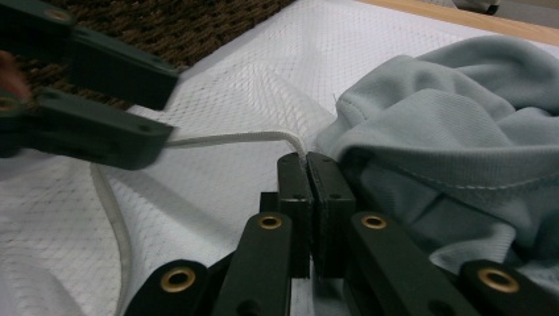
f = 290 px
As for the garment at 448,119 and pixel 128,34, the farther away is pixel 128,34.
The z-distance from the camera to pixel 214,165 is 191mm.
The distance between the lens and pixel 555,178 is 88mm.
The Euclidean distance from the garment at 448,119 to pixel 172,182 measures 155mm.
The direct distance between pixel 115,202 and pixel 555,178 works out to 204mm.
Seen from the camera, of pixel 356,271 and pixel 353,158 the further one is pixel 353,158.
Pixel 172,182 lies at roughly 183mm from the camera.
